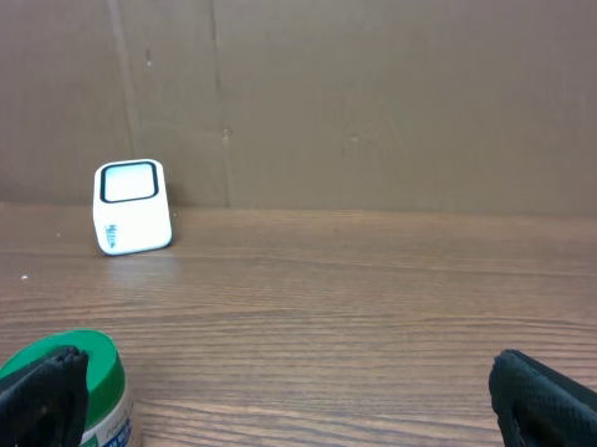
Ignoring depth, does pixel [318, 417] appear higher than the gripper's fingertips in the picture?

No.

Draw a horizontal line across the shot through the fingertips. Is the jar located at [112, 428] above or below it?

The jar located at [112, 428] appears below the fingertips in the shot.

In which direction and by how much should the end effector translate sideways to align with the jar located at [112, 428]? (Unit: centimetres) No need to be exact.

Best guess: 11cm left.

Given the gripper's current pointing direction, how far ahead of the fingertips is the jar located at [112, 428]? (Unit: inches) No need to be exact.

The jar located at [112, 428]: 3in.

